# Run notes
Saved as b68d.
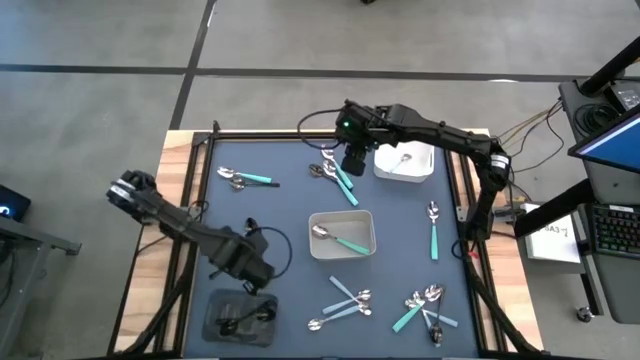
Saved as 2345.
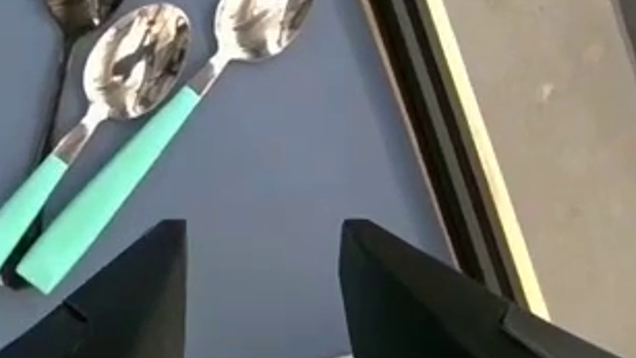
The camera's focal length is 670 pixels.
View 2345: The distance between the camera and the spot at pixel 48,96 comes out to 28.7 cm.
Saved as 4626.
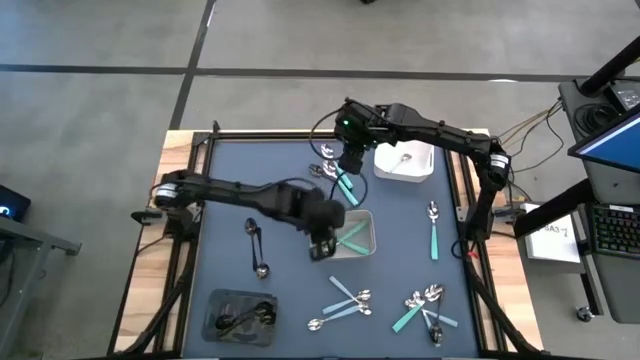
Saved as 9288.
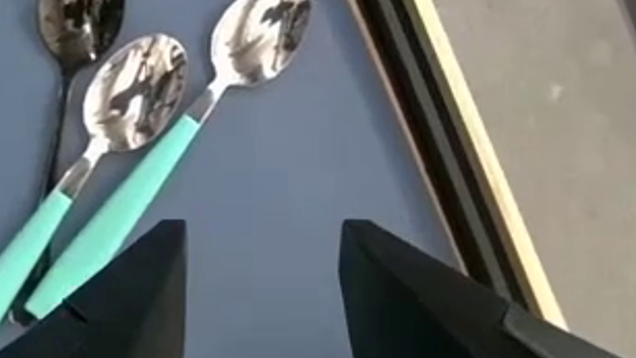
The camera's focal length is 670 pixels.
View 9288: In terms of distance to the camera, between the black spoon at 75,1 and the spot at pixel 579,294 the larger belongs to the spot at pixel 579,294.
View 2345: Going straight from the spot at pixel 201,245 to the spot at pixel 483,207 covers 14.7 cm.
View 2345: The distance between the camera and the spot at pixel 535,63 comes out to 140.7 cm.
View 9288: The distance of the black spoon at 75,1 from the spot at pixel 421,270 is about 24.6 cm.
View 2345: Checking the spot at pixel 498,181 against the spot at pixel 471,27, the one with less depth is the spot at pixel 498,181.
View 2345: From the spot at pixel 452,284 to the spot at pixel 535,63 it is 140.6 cm.
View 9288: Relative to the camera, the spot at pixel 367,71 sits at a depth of 35.3 cm.
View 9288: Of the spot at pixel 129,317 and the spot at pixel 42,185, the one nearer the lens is the spot at pixel 129,317.
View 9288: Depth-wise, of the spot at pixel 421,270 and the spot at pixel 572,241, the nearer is the spot at pixel 421,270.
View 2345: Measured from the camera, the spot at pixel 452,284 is 8.4 cm away.
